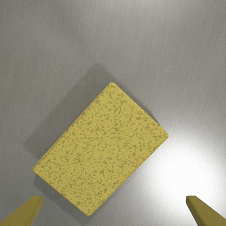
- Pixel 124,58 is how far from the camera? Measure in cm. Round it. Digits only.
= 22
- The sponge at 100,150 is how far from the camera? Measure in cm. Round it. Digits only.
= 21
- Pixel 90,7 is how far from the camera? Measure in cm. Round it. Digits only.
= 21
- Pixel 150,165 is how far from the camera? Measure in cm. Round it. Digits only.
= 24
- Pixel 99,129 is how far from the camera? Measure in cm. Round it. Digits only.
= 20
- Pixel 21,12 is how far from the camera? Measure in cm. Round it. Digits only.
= 21
